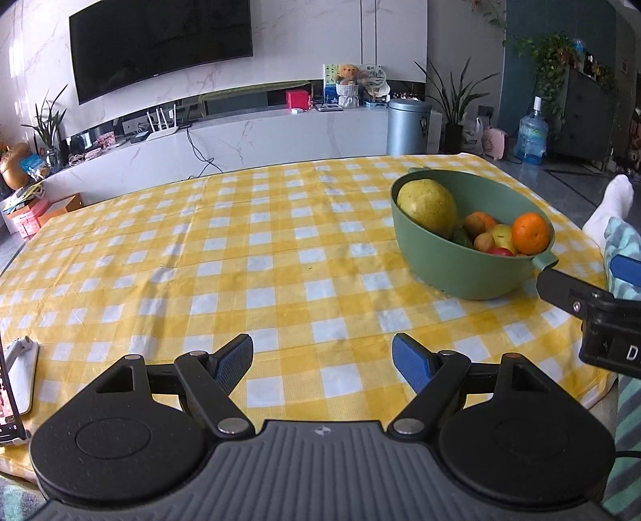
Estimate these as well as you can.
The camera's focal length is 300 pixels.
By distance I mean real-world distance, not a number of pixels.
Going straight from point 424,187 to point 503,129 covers 100 inches.
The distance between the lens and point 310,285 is 12 inches.
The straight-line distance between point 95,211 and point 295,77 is 62 inches.
